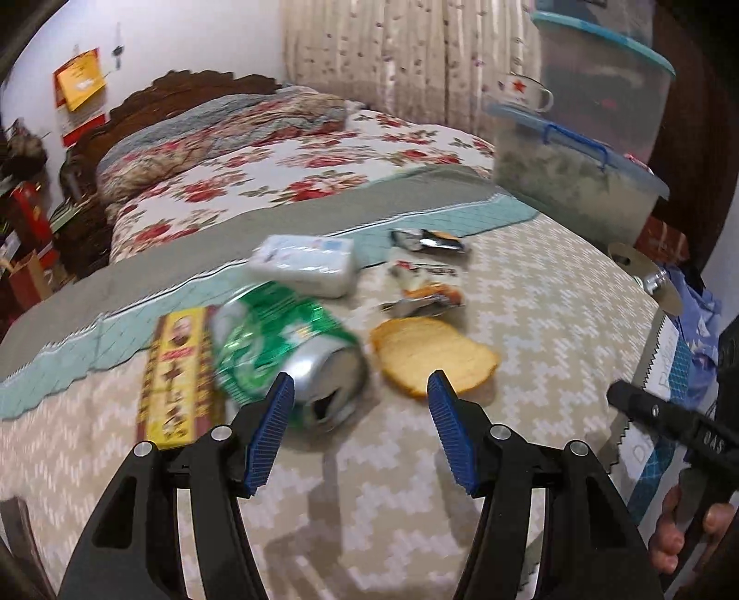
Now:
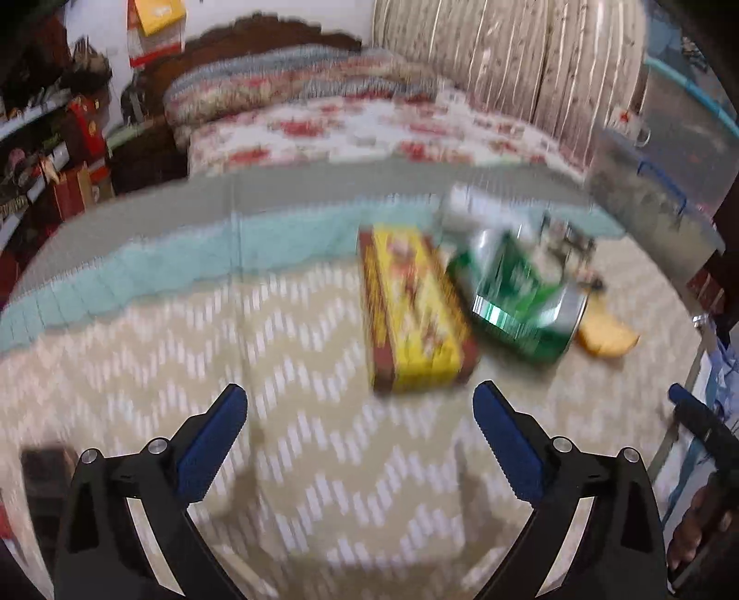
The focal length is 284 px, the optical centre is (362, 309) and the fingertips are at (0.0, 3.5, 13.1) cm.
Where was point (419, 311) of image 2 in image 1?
[172, 392]
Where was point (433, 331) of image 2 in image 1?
[178, 407]
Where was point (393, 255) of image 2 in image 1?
[172, 341]
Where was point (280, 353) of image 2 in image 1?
[109, 429]
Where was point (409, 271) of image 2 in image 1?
[178, 356]
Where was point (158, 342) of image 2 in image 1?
[55, 425]
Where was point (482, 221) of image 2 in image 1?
[280, 273]
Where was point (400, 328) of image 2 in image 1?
[153, 411]
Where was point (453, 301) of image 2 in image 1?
[204, 378]
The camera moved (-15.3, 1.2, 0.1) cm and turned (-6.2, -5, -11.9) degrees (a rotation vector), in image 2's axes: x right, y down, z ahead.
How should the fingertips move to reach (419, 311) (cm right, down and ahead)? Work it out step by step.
Match in image 1: (172, 392)
Lens distortion: too large to triangulate
Depth by eye ~ 16.4 cm
Right of the camera = (x - centre x) * depth / focal length = (419 - 362) * 16.4 / 284 = 3.3 cm
Down from the camera = (y - centre y) * depth / focal length = (311 - 309) * 16.4 / 284 = 0.1 cm
From the fingertips = (right, down, depth) - fingertips = (3.3, 0.1, 16.4) - (0.0, 3.5, 13.1) = (3.3, -3.4, 3.3) cm
Between the fingers? no
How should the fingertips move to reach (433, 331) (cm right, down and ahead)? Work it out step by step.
Match in image 1: (178, 407)
Lens distortion: too large to triangulate
Depth by eye ~ 15.5 cm
Right of the camera = (x - centre x) * depth / focal length = (433 - 362) * 15.5 / 284 = 3.9 cm
Down from the camera = (y - centre y) * depth / focal length = (331 - 309) * 15.5 / 284 = 1.2 cm
From the fingertips = (right, down, depth) - fingertips = (3.9, 1.2, 15.5) - (0.0, 3.5, 13.1) = (3.9, -2.3, 2.4) cm
Between the fingers? no
